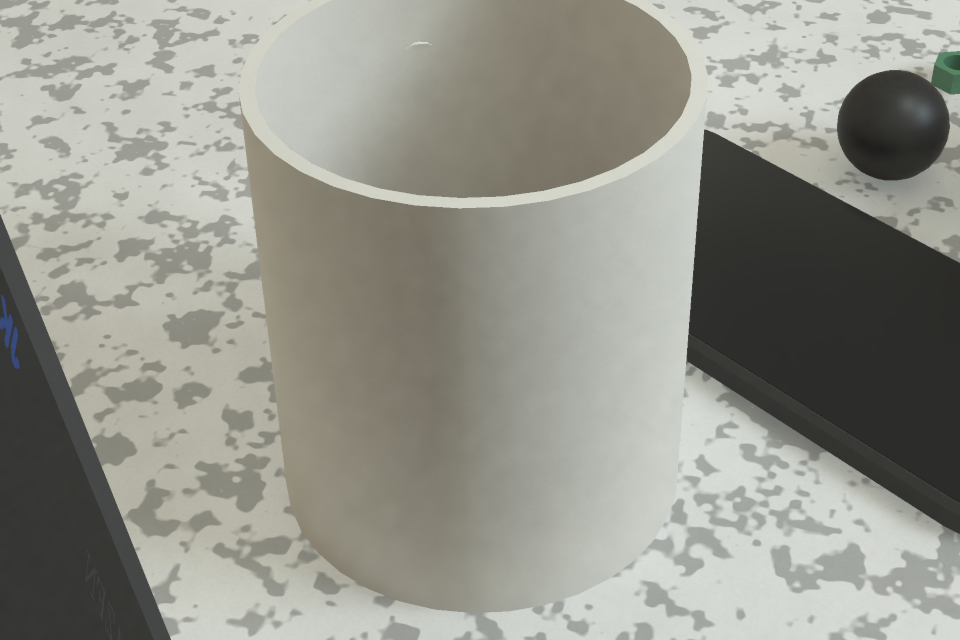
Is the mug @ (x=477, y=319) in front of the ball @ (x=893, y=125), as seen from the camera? yes
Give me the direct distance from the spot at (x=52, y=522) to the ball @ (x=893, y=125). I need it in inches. 11.3
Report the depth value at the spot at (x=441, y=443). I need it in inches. 12.6
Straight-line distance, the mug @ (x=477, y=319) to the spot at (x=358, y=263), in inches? 0.9
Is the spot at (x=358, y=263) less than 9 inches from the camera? no
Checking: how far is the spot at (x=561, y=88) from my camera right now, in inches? 14.3
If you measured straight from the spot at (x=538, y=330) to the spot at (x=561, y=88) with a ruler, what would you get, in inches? 3.1
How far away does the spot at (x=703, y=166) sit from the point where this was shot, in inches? 18.1
